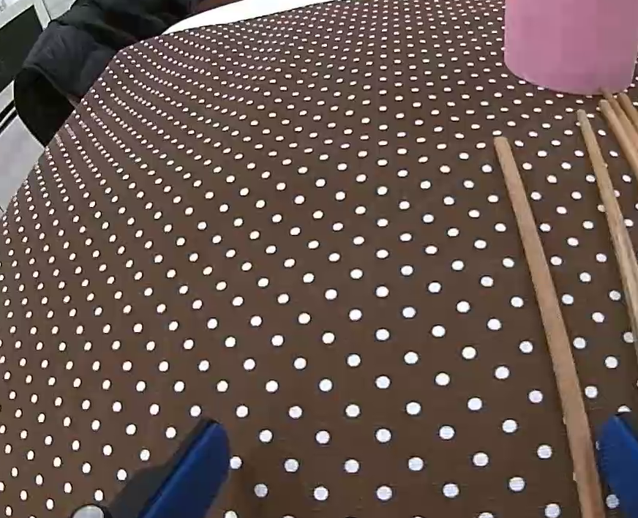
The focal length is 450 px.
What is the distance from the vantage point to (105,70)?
0.364 m

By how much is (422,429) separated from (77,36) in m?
0.577

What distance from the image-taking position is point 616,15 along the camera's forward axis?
0.161 meters

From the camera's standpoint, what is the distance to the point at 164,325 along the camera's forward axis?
16.0cm

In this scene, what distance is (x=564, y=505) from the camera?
87 mm

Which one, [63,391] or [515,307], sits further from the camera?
[63,391]

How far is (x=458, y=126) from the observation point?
0.195 meters

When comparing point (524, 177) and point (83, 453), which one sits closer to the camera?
point (83, 453)

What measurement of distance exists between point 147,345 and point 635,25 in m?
0.267

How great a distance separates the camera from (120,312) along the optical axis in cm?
17.0

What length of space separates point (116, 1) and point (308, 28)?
365 mm

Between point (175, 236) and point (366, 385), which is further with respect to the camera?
point (175, 236)

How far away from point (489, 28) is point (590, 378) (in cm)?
26.0

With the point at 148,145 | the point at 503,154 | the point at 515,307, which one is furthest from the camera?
the point at 148,145

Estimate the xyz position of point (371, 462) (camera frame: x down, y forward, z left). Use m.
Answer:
(0.054, 0.110, -0.012)

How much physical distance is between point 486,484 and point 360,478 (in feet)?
0.108

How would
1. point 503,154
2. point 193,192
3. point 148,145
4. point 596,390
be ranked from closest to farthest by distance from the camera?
1. point 596,390
2. point 503,154
3. point 193,192
4. point 148,145

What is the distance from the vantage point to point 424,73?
238mm

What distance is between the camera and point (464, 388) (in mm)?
117

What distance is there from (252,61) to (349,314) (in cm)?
23.8

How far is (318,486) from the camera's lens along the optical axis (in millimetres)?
110

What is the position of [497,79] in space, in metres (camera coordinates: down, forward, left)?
(-0.101, 0.221, -0.093)

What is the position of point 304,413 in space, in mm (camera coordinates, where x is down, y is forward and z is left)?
(44, 124, 5)
